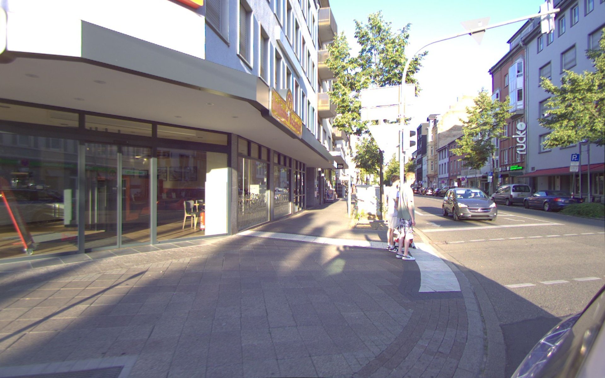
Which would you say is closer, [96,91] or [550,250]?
[96,91]

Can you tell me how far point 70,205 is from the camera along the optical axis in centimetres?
927

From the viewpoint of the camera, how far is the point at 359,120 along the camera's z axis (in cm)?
1390

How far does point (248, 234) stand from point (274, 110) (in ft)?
11.6

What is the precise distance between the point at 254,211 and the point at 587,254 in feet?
28.0

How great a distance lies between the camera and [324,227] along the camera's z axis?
10508mm

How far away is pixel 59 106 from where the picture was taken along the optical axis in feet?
18.6

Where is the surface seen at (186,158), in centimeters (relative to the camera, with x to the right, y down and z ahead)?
(-586, -134, 1635)

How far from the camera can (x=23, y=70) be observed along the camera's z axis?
4.15m

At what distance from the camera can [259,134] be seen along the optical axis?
9.05 m

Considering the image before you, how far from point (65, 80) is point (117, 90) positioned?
0.68 m

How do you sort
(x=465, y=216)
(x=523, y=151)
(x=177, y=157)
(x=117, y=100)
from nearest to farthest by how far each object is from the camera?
(x=117, y=100) → (x=465, y=216) → (x=177, y=157) → (x=523, y=151)

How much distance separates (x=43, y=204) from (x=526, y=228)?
17.0m

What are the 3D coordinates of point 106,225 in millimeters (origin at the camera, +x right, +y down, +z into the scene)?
(-5578, 1114, 9096)

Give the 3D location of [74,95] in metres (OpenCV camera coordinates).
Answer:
(-3.82, -1.48, 5.34)

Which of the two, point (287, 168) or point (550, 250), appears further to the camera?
point (287, 168)

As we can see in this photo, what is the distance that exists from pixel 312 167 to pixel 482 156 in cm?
1912

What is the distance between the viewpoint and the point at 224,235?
7837 mm

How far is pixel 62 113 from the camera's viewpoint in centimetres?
625

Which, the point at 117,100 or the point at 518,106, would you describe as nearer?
the point at 117,100

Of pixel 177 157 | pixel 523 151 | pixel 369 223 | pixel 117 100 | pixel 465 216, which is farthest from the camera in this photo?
pixel 523 151

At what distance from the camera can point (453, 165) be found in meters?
59.2

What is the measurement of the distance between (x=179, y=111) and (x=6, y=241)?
4.84m
